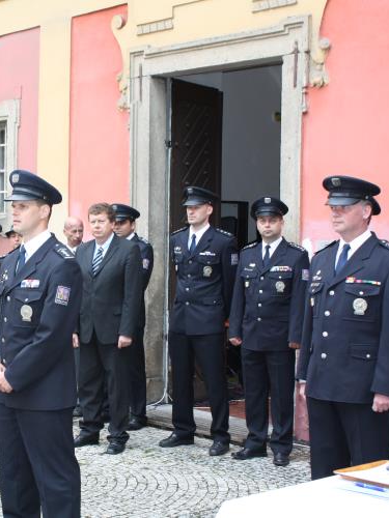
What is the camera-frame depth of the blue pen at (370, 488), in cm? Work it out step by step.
Opposite edges: (354, 483), (385, 491)
Real span across the line of sight ≈ 9.4 cm
Span in pixels = sqrt((385 - 354)^2 + (491 - 483)^2) = 32 px
Focal length ≈ 900 px
Distance = focal length * real span / span in pixels = 900 * 9.4 / 32 = 264.4 cm
